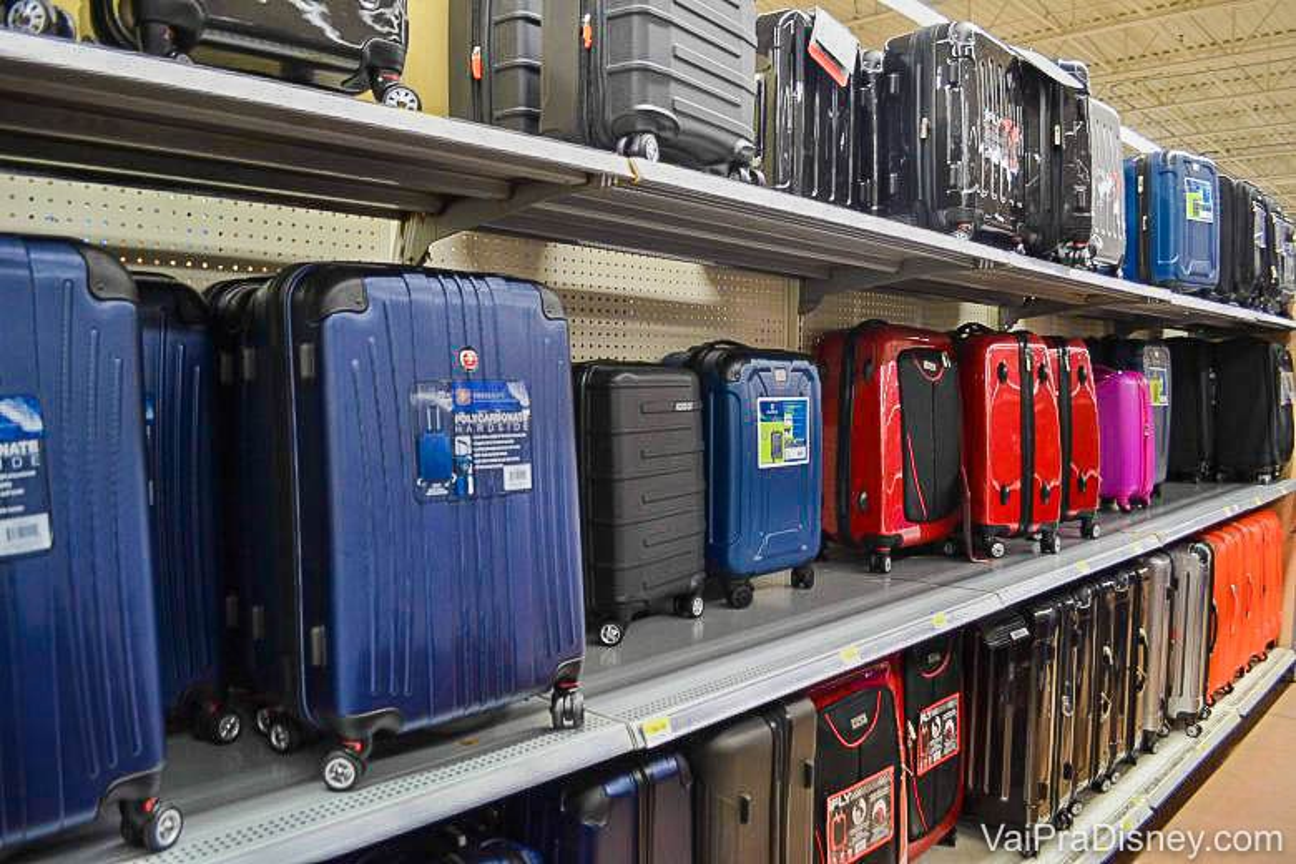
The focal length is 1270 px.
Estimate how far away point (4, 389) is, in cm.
170.3
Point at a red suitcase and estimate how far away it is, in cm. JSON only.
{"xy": [889, 437], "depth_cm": 330.8}
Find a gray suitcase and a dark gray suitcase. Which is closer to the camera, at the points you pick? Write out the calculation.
Gray suitcase: pixel (1188, 635), depth ~ 455.2 cm
Dark gray suitcase: pixel (756, 790), depth ~ 253.9 cm
Comparison: 253.9 < 455.2
Closer: dark gray suitcase
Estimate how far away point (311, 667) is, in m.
1.951
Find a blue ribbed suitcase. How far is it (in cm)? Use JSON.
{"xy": [416, 499], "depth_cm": 199.9}
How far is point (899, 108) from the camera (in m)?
3.193
